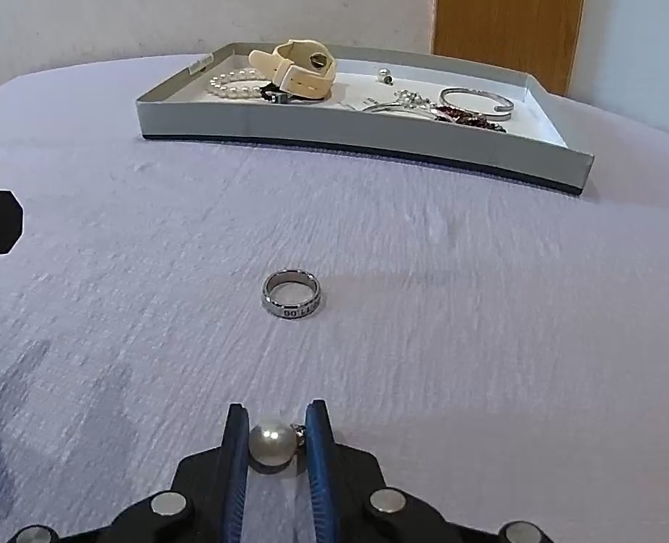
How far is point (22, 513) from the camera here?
0.306 feet

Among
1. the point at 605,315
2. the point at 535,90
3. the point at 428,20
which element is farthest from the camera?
the point at 428,20

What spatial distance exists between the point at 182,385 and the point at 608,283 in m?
0.195

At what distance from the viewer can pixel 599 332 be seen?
164 mm

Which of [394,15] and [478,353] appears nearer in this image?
[478,353]

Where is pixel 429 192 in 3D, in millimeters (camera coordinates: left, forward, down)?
(-52, 235, -43)

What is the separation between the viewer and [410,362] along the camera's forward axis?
149 mm

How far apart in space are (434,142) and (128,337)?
196 mm

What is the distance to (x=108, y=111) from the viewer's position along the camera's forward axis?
0.334 metres

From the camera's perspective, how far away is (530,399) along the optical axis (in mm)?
139

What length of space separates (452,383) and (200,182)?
0.168 metres

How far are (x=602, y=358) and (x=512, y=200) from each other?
111mm

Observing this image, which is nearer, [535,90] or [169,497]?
[169,497]

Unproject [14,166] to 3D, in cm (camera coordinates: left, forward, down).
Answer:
(23.1, 26.0, -8.4)

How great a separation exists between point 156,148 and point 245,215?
0.356 ft

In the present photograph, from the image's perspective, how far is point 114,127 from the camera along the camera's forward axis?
0.990ft

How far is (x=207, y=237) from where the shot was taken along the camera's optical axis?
7.70 inches

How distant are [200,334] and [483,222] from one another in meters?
0.147

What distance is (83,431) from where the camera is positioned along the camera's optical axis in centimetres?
11.8

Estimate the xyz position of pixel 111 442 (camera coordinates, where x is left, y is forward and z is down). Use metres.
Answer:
(0.068, 0.117, 0.052)

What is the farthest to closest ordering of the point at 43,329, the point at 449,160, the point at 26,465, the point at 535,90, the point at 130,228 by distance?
the point at 535,90 > the point at 449,160 > the point at 130,228 > the point at 43,329 > the point at 26,465

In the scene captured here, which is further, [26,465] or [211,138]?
[211,138]

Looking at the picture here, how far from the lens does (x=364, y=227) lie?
8.12 inches
